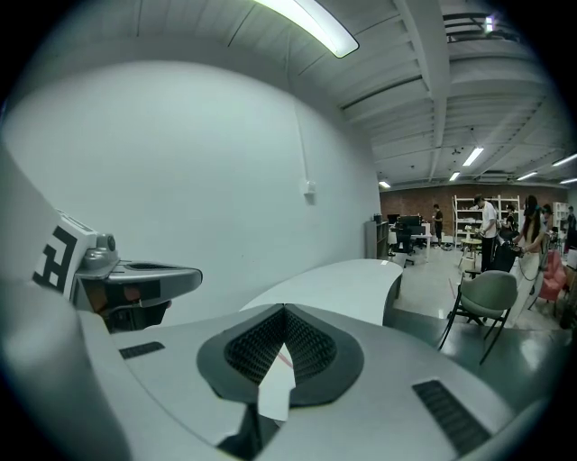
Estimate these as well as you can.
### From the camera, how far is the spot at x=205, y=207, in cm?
I'd say 54 centimetres.

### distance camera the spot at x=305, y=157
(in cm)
Somewhere near 91 centimetres.

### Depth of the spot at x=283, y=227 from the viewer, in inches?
That's 32 inches.

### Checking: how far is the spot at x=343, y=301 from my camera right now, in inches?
Looks like 22 inches.

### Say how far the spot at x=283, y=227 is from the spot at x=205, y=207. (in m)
Straight line: 0.44 metres.

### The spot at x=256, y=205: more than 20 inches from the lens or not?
yes

